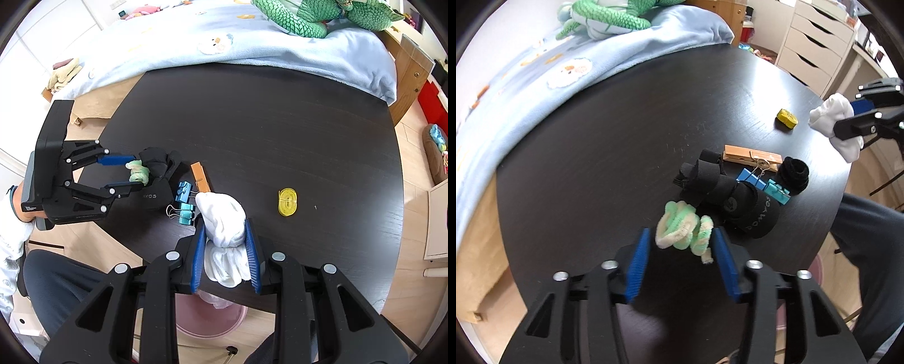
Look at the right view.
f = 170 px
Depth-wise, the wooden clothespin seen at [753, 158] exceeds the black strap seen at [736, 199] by 3 cm.
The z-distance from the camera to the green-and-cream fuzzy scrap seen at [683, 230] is 11 cm.
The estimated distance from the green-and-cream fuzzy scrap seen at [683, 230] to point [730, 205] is 4 cm.
